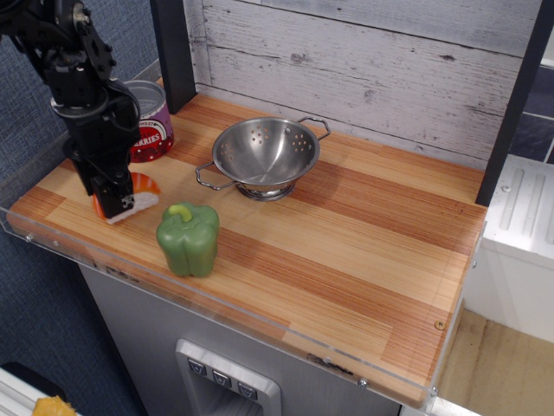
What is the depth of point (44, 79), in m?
0.375
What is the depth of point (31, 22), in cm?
29.6
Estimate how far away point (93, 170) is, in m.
0.465
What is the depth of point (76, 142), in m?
0.419
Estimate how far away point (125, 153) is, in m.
0.418
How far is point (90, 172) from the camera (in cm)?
46.5
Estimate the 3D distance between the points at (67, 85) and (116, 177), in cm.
7.4
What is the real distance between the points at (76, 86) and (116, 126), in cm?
4.9
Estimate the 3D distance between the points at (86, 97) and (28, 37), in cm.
6.0
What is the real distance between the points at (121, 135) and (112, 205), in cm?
6.4
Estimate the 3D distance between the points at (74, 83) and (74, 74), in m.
0.008
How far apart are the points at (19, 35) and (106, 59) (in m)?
0.062
